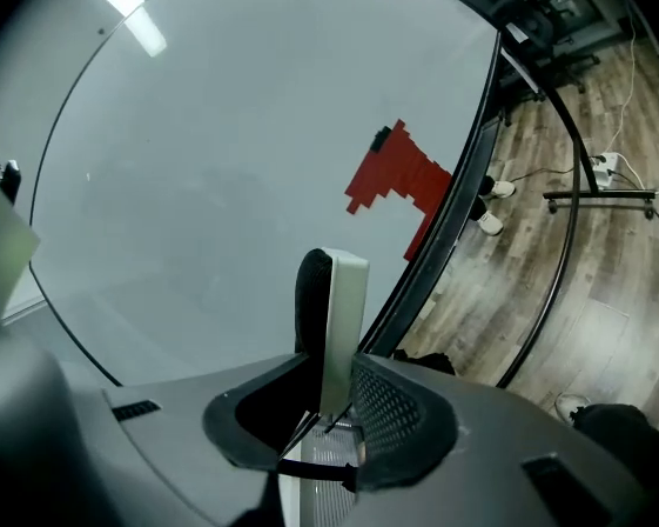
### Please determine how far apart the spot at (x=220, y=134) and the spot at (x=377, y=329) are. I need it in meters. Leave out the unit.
0.259

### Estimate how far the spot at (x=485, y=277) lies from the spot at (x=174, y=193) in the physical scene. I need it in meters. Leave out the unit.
1.196

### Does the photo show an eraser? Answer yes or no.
yes

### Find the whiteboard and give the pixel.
(x=228, y=175)

